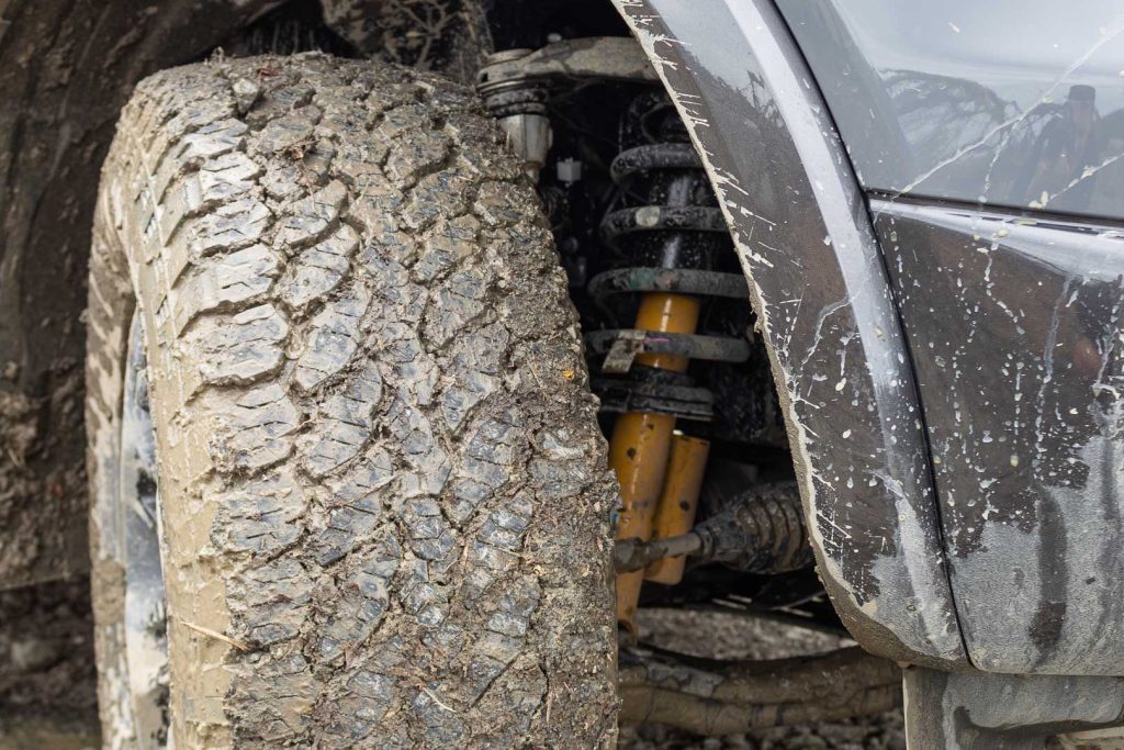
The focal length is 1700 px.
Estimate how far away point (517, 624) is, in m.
1.13
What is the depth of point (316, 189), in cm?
119.4
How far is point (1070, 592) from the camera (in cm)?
107.7
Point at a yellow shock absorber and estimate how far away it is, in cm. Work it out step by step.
Pixel: (647, 437)
Endpoints: (619, 619), (666, 295)
Size in the image = sqrt((666 - 619)**2 + (619 - 295)**2) = 327 px
True size ~ 28.0 cm
Distance = focal length * true size / size in the image = 1700 * 28.0 / 327 = 145.6 cm
